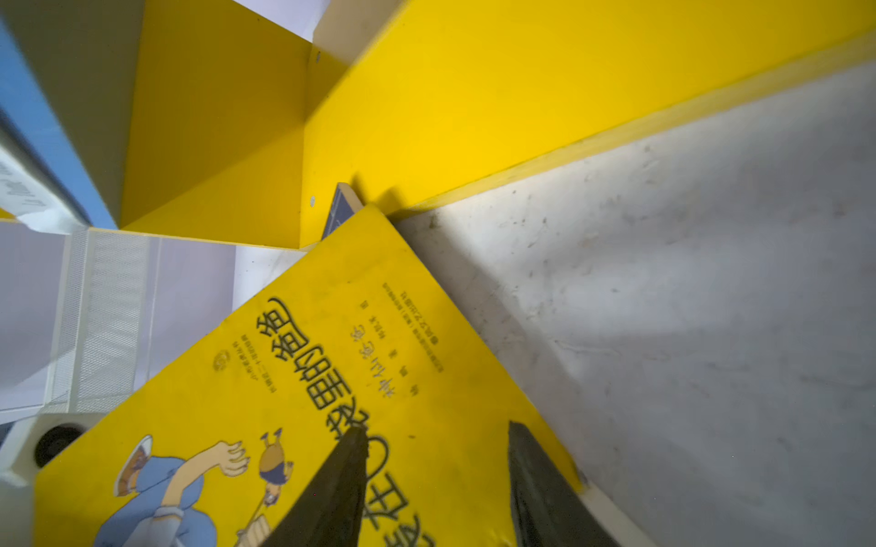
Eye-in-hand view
The straight-line distance between the gripper tips and the yellow book is 6 centimetres.
